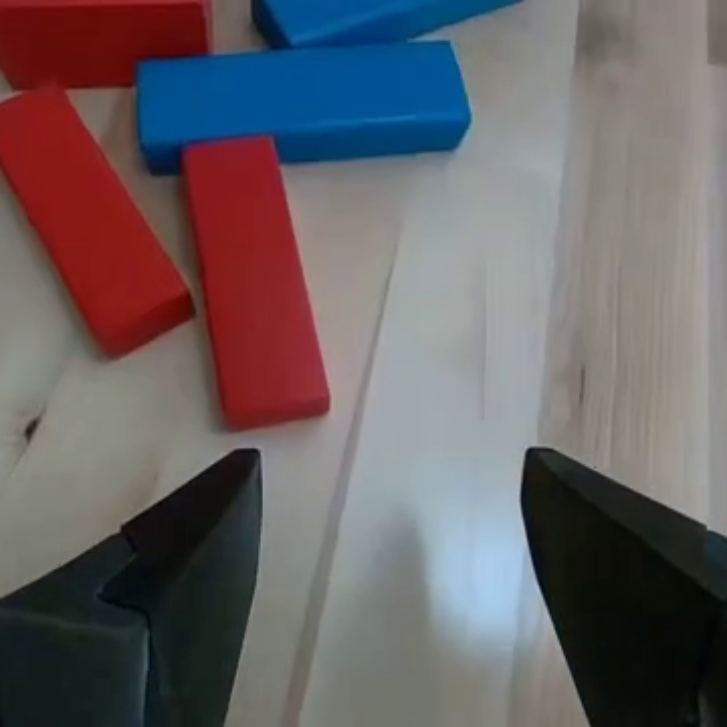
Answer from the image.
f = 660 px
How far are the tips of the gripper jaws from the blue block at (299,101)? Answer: about 0.115 metres
